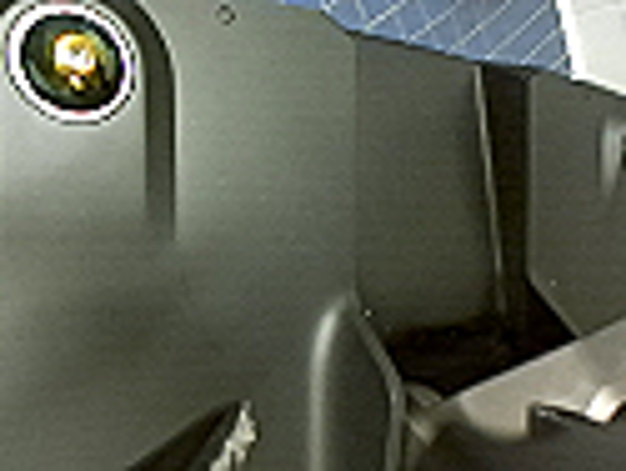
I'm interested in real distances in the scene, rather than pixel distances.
As the crow flies, point [378, 187] to point [182, 308] is 18.5 cm.
Point [623, 192] has a depth from the camera of 49.7 cm.
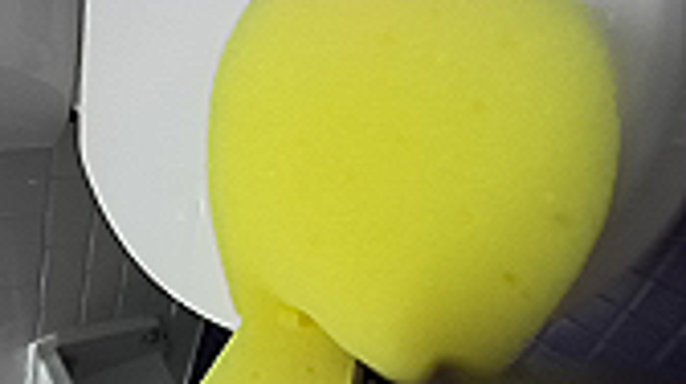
As the crow flies, point [79, 312] to point [55, 259] is 17.2 cm.
Point [55, 259] has a depth from the camera of 72.8 cm.
